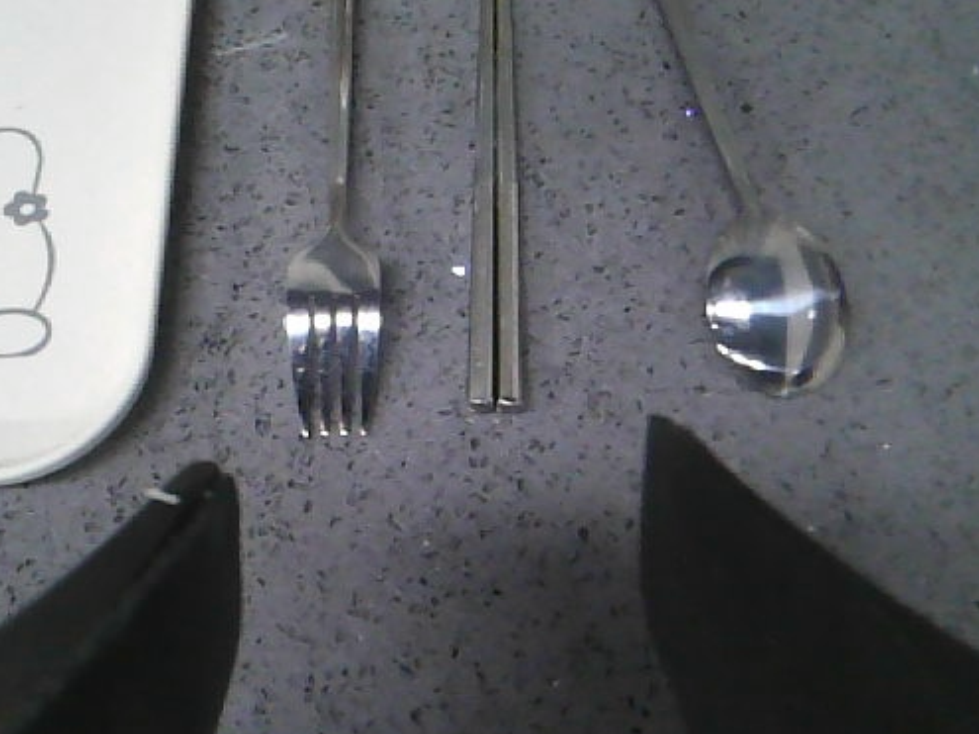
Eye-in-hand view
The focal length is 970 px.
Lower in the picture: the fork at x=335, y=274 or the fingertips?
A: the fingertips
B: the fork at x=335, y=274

A

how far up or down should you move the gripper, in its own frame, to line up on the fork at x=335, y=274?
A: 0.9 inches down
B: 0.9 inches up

A

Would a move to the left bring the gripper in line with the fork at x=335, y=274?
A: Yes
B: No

A

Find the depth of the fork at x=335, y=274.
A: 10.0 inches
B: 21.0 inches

A

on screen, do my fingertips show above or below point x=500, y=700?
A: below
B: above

B

